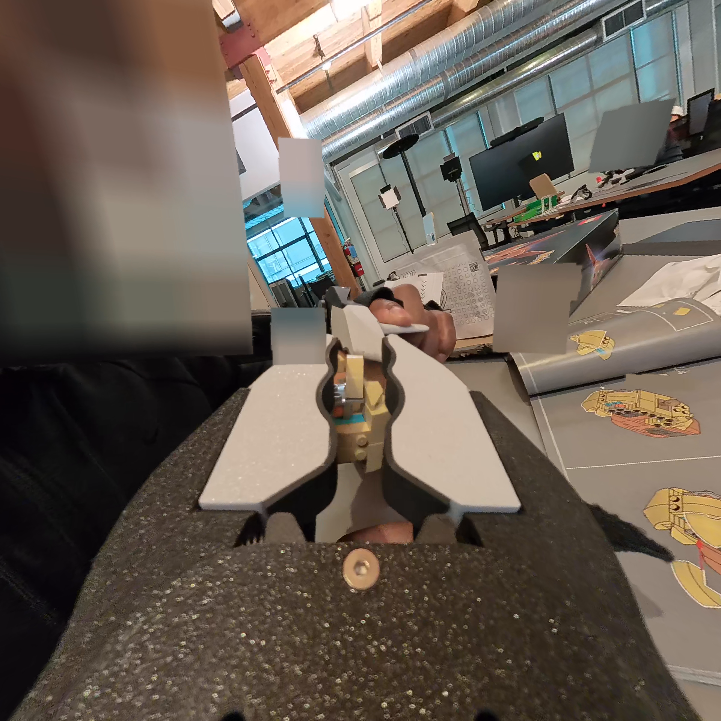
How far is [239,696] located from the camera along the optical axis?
3.8 centimetres

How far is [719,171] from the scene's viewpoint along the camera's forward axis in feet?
5.974

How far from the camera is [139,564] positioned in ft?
0.174

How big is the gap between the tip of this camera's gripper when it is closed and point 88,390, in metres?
0.239

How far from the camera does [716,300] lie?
0.258 meters

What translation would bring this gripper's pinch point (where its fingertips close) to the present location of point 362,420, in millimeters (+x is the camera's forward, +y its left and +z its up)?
(-7, -1, -37)

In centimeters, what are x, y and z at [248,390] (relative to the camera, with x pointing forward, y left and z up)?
(9.3, 3.4, -0.9)

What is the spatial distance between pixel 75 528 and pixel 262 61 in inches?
147.98

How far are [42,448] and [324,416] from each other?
0.737 ft

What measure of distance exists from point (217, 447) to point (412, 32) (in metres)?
5.858

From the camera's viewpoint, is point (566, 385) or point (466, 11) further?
point (466, 11)

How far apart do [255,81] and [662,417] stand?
3.618 metres

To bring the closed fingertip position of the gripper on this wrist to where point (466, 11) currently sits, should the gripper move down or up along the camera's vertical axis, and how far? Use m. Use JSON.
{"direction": "up", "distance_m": 4.337}

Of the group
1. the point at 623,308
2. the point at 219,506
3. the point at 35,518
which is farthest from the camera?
the point at 623,308

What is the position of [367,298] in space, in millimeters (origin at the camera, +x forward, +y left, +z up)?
(215, -5, 44)

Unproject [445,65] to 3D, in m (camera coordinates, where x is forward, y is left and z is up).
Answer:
(3.957, -1.118, 3.859)

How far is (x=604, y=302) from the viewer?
1.239ft

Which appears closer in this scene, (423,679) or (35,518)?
(423,679)

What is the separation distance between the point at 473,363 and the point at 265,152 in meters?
4.524

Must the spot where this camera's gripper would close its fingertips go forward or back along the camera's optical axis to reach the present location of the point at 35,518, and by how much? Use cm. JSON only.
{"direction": "forward", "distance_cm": 2.7}

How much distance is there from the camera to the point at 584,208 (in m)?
2.603

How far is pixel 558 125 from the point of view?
14.063ft

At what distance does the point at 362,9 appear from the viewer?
321.8 cm

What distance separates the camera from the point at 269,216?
4.972 m

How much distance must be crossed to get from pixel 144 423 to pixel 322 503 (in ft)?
0.836

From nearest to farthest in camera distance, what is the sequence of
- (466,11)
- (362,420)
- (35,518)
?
1. (362,420)
2. (35,518)
3. (466,11)

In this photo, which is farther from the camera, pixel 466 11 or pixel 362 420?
pixel 466 11
